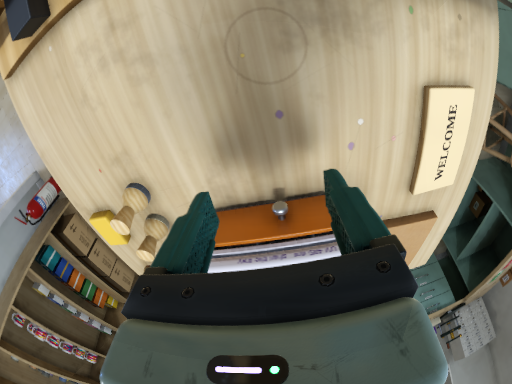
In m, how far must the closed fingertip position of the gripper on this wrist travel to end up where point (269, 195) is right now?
0.13

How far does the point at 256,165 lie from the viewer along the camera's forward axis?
250 mm

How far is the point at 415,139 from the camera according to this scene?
21.9 cm

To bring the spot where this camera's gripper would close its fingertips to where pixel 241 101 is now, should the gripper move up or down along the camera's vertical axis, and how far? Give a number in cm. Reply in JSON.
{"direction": "up", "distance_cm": 9.3}

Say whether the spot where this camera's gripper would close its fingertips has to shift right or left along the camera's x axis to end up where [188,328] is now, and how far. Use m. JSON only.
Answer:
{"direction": "left", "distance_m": 0.027}

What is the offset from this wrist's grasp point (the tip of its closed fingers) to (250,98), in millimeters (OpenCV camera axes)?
(-14, -95, 46)

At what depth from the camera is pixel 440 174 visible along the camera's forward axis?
9.25 inches

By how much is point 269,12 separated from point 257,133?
124mm

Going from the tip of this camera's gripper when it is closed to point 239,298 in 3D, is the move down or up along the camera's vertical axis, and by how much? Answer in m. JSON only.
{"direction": "down", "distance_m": 0.027}

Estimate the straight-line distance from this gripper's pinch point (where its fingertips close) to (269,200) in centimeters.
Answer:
13.2

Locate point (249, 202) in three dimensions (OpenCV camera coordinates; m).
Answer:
(-0.009, 0.014, 0.287)

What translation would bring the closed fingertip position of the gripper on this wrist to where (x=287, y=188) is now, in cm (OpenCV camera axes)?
(3.1, -0.8, 11.8)

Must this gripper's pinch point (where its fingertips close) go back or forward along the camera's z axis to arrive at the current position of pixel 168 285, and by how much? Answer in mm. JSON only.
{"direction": "back", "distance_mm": 87}

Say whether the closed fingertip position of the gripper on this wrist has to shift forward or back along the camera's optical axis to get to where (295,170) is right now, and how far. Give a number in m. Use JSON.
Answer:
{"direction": "forward", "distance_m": 0.101}

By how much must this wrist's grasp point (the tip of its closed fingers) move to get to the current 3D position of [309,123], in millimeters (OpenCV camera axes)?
(47, -76, 62)

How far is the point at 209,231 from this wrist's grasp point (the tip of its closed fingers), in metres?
0.05

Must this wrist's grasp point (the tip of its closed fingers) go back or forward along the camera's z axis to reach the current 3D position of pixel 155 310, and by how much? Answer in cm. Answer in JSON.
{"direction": "back", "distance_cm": 9.6}

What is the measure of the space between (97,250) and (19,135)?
1.23 m

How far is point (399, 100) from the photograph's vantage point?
0.19 metres

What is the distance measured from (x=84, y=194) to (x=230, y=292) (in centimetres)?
35.2
